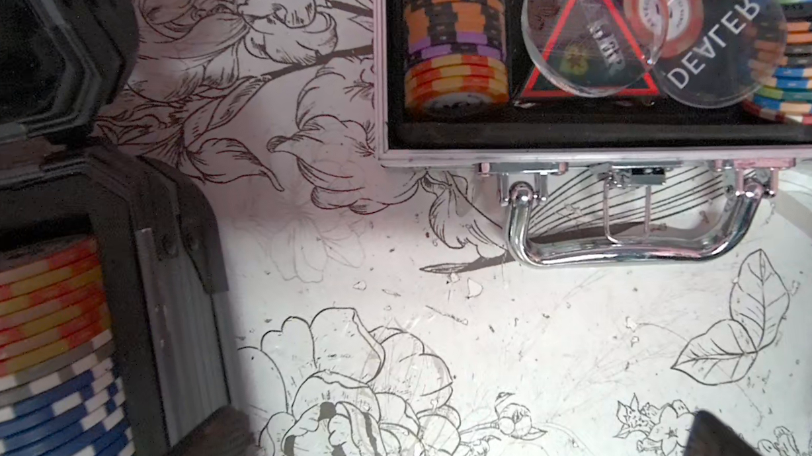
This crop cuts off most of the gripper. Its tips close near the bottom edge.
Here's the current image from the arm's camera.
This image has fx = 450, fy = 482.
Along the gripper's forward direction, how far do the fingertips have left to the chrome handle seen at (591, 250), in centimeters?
9.5 cm
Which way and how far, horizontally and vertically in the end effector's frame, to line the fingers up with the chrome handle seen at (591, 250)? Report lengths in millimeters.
52 mm to the right, then 21 mm down
